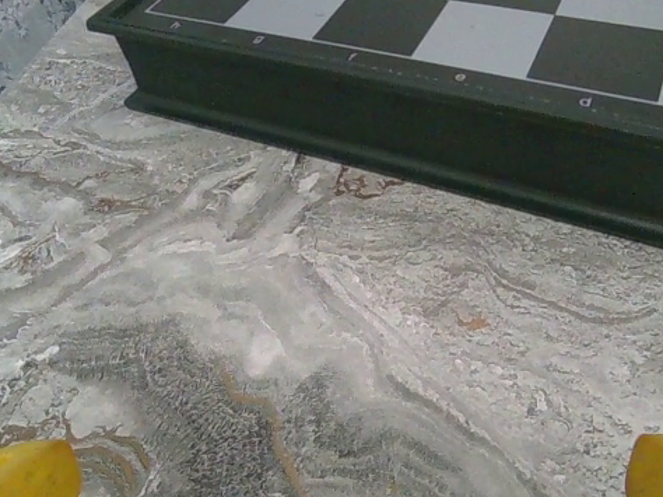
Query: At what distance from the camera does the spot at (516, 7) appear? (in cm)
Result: 20.3 centimetres
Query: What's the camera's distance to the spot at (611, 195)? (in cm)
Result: 17.6 centimetres
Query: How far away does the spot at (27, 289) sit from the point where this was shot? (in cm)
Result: 19.8 centimetres
